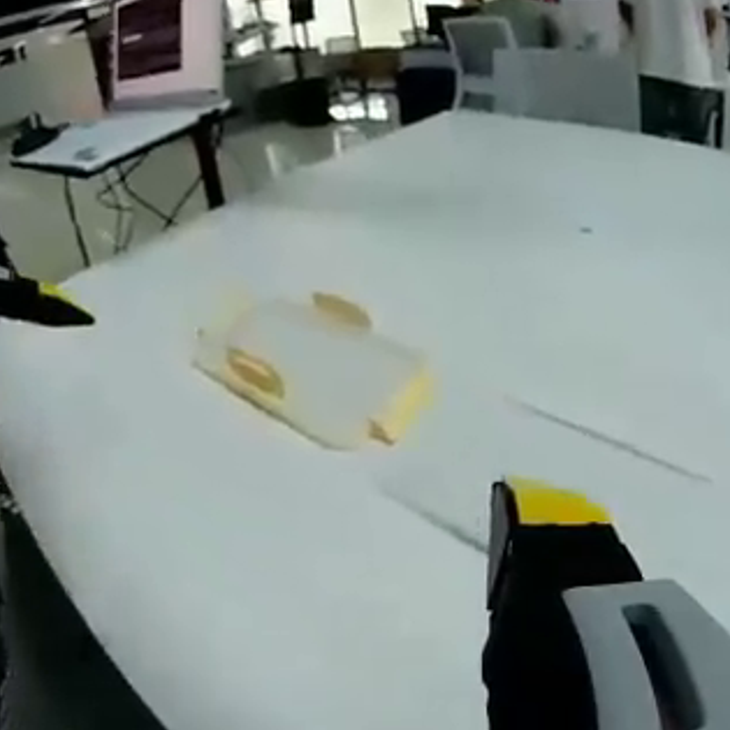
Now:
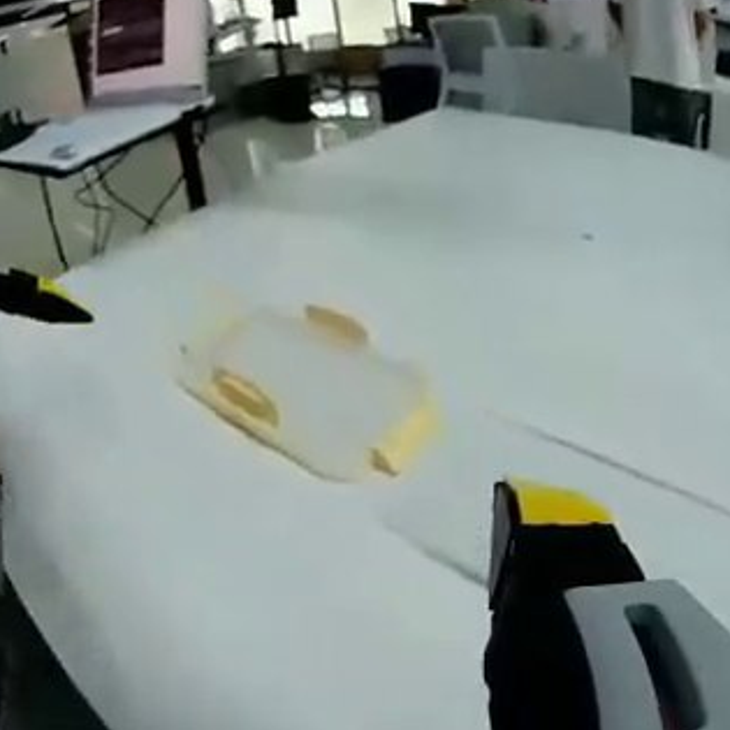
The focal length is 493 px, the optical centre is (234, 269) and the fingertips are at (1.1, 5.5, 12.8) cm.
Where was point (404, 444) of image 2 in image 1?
[400, 415]
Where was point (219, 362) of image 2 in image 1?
[233, 343]
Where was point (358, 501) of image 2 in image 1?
[356, 468]
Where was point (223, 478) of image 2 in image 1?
[234, 447]
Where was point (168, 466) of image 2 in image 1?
[182, 438]
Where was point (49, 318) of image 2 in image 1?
[51, 322]
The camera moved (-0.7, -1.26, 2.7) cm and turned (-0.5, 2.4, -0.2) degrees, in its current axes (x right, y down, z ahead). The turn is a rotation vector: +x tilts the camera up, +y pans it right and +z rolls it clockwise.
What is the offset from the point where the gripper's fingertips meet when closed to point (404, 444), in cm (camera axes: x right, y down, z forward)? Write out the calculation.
Same point in image 1: (400, 415)
Lens distortion: too large to triangulate
Depth ≈ 26.5 cm
Right of the camera ≈ 10.0 cm
Down from the camera ≈ 10.3 cm
From the fingertips = (right, down, depth) − fingertips = (10.0, 10.3, 26.5) − (1.1, 5.5, 12.8) = (8.9, 4.8, 13.7) cm
If I closed now, would that point be between the fingertips? no
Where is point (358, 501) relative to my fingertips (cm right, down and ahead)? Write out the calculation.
Same point in image 1: (356, 468)
Lens distortion: too large to triangulate
Depth ≈ 24.3 cm
Right of the camera ≈ 6.8 cm
Down from the camera ≈ 12.8 cm
From the fingertips = (right, down, depth) − fingertips = (6.8, 12.8, 24.3) − (1.1, 5.5, 12.8) = (5.7, 7.3, 11.5) cm
If I closed now, would that point be between the fingertips? no
